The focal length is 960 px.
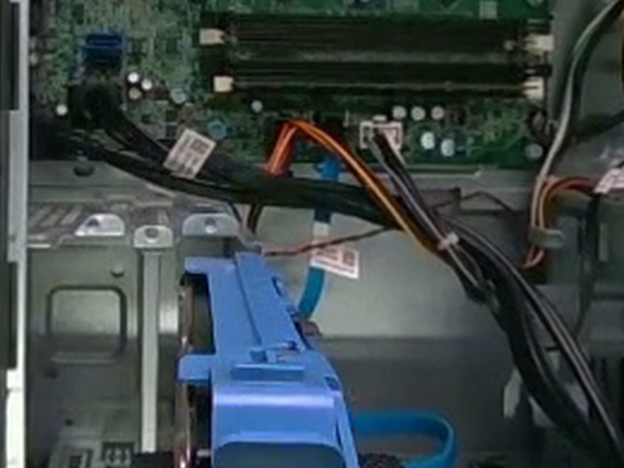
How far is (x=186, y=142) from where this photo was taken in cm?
35.9

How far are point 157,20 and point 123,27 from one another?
0.016 metres

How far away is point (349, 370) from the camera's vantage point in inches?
18.74

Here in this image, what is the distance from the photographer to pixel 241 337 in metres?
0.184

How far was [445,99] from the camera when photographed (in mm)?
443

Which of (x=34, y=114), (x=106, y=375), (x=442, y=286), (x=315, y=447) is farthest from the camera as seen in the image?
(x=442, y=286)

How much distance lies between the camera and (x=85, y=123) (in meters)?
0.394

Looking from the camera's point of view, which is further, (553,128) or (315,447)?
(553,128)

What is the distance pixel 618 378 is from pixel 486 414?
81 mm

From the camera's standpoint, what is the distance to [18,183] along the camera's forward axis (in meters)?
0.274

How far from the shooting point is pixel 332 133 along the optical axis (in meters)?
0.426

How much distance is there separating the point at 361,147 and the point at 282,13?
0.072 m

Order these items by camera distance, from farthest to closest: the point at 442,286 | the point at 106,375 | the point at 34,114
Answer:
1. the point at 442,286
2. the point at 106,375
3. the point at 34,114

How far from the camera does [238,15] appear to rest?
0.419 metres

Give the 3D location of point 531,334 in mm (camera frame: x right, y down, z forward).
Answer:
(81, 37, 373)

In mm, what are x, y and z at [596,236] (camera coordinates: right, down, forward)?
(113, 0, 399)

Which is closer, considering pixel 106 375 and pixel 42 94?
pixel 42 94

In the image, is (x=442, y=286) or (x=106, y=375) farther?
(x=442, y=286)

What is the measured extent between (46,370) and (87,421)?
0.031m

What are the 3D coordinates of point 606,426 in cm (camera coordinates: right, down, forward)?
(10.4, 6.7, 36.2)

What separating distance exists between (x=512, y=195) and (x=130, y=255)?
0.183m

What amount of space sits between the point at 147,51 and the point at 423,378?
20.7 cm

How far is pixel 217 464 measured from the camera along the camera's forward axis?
0.433 feet
